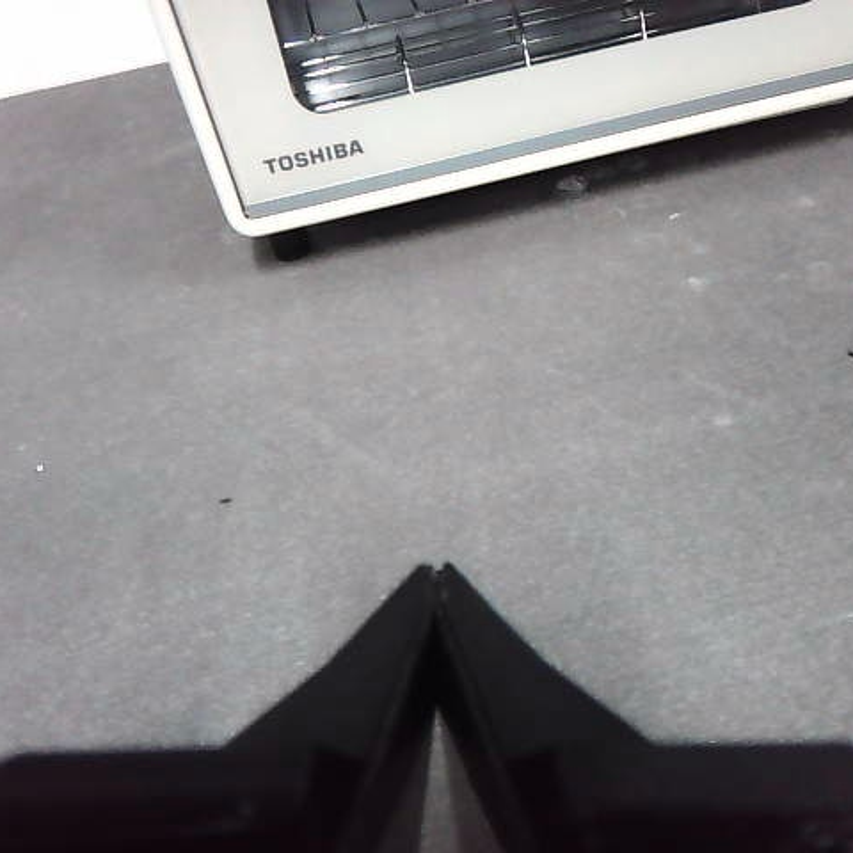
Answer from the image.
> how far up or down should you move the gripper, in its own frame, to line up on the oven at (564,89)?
Up by 0.085 meters
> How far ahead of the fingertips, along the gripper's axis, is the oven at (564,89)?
0.269 meters
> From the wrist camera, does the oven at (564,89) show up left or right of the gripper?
Right
